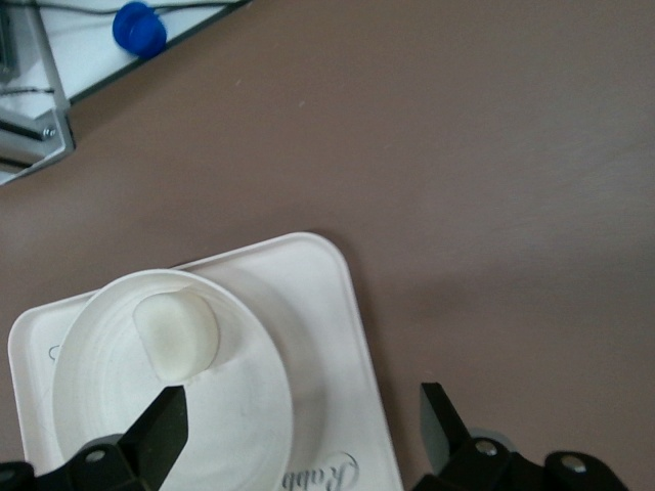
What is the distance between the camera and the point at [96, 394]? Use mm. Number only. 329
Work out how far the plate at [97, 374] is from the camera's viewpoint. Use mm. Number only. 329
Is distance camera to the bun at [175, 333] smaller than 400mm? yes
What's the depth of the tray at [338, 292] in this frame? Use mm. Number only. 279
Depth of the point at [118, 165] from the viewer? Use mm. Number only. 334
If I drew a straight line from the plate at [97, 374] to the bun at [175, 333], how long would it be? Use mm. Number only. 109
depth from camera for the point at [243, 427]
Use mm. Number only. 295
